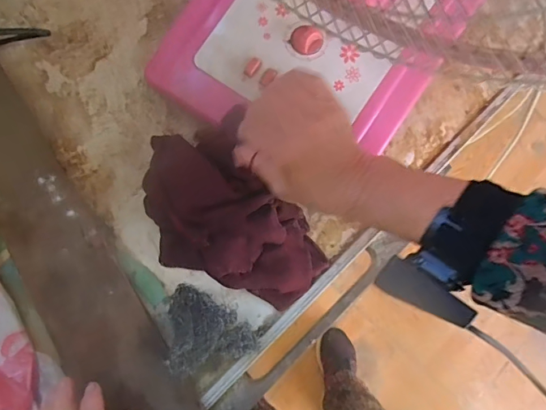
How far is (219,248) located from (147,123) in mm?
162

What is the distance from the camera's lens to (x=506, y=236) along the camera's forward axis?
285 mm

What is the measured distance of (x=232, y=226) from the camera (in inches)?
15.15

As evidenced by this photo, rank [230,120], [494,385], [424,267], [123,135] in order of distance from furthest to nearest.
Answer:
[494,385]
[123,135]
[230,120]
[424,267]

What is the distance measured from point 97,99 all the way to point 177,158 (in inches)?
5.67

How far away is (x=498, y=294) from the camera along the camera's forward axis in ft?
0.98

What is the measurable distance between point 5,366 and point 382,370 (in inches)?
41.26

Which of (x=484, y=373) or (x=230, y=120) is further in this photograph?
(x=484, y=373)

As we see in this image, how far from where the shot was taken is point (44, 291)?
0.38 meters

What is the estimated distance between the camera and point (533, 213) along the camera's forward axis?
0.29 metres

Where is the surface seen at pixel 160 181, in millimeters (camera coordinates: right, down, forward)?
(-104, -22, 382)

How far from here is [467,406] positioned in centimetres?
116.3

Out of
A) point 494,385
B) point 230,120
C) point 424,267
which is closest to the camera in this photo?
point 424,267

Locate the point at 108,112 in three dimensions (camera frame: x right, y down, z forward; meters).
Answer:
(-0.177, -0.100, 0.444)

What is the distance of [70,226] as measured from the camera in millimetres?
395

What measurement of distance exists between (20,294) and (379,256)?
1.196 ft

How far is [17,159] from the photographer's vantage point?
409mm

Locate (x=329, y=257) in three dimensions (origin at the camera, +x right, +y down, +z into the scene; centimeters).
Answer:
(5.5, 5.3, 43.8)

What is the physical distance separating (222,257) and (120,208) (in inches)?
4.83

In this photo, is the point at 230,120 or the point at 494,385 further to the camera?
the point at 494,385

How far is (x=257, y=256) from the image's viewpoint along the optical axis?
409 mm

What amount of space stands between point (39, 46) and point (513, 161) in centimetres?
137.5

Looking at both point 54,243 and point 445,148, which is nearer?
point 54,243
